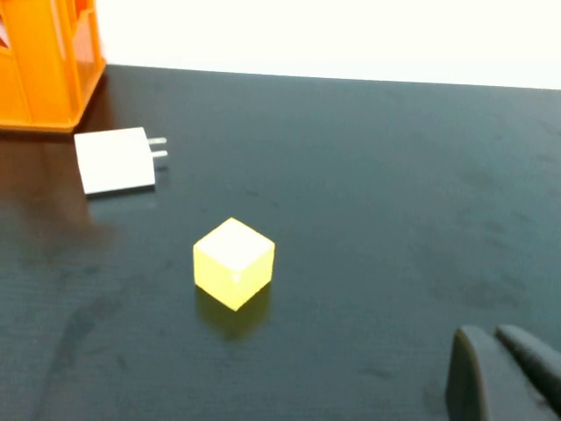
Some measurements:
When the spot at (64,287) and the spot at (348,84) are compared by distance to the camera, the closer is the spot at (64,287).
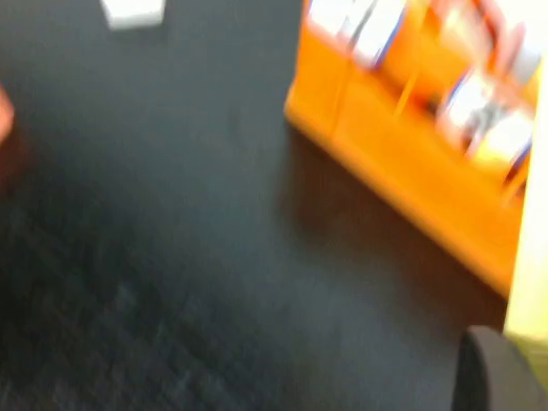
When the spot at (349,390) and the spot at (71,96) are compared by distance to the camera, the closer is the spot at (349,390).
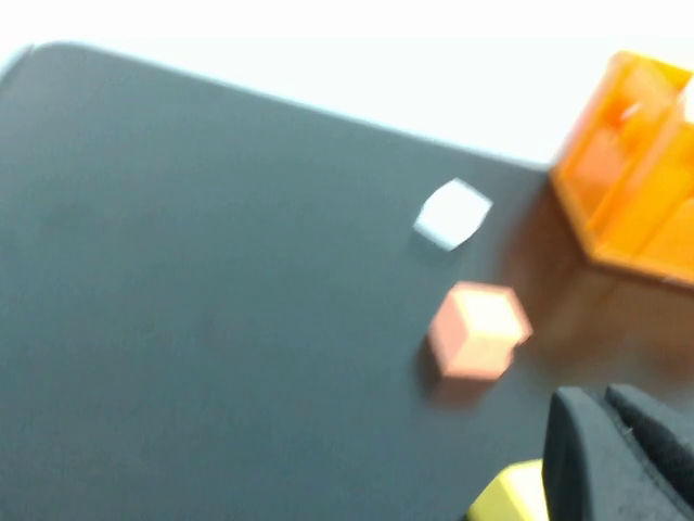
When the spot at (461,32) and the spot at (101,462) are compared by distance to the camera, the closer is the spot at (101,462).
